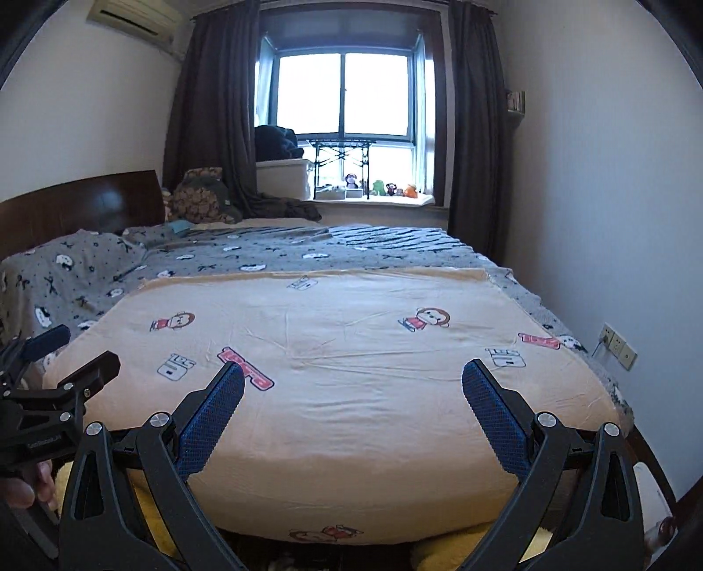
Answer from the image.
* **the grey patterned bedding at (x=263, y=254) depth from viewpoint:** 1.00 m
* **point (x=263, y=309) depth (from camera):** 0.62 m
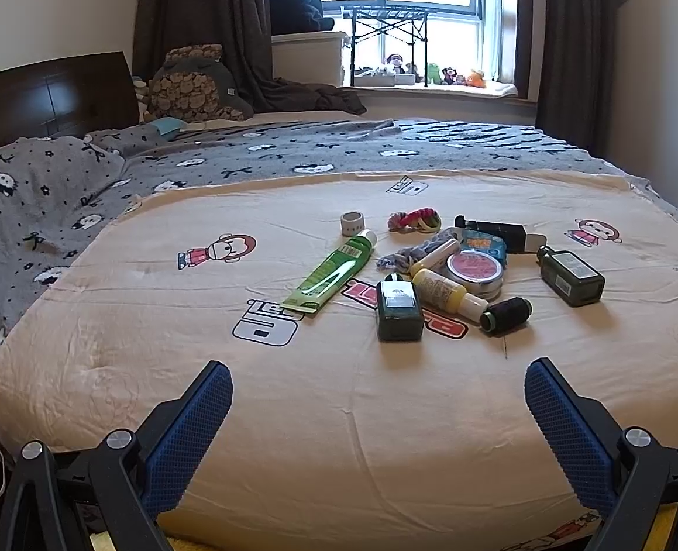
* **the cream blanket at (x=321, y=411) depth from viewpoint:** 0.27 m
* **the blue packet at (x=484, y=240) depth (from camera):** 0.43 m
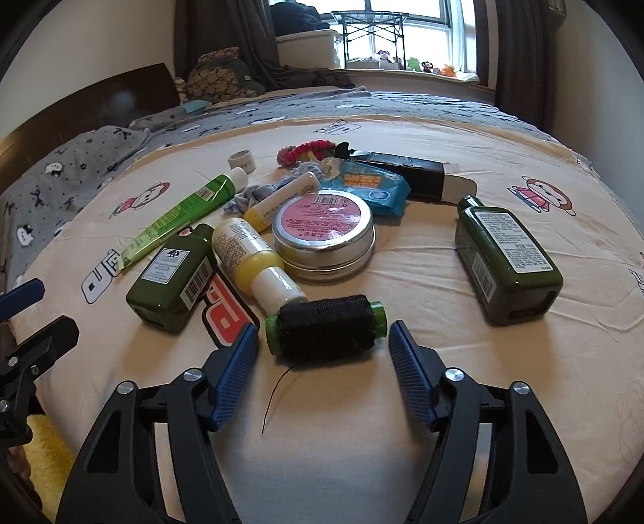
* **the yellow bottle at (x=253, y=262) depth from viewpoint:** 0.13 m
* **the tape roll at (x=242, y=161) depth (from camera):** 0.28 m
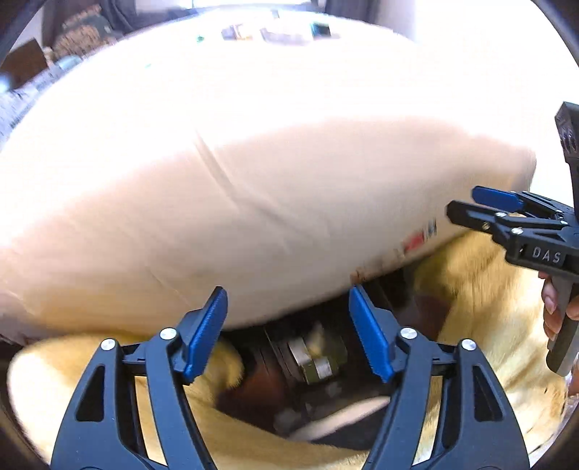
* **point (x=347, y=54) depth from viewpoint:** 0.19 m
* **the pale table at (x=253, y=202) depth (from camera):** 0.12 m
